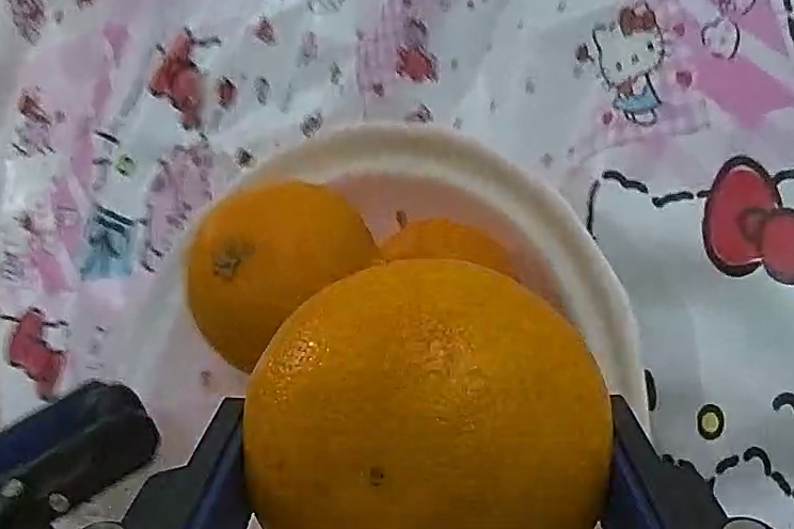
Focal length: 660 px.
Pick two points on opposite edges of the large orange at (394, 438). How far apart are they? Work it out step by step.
Real size: about 5.9 cm
Endpoints: (244, 438), (612, 438)
Size in pixels = 612 - 244 = 368 px
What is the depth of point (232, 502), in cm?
9.5
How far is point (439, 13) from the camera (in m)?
0.22
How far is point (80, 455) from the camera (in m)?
0.16
